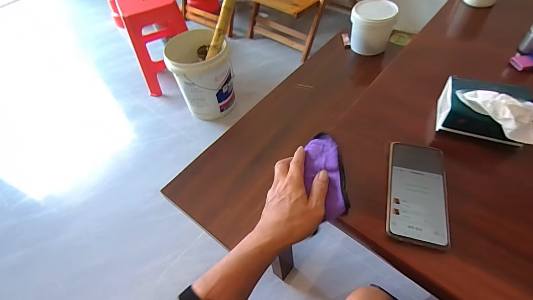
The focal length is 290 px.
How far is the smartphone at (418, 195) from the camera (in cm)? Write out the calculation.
Opposite edges: (420, 146), (416, 244)
True span across the line of sight ~ 14.4 cm
Apparent span = sqrt((420 - 416)**2 + (244 - 146)**2) = 98 px
Distance = focal length * true span / apparent span = 290 * 14.4 / 98 = 42.6 cm
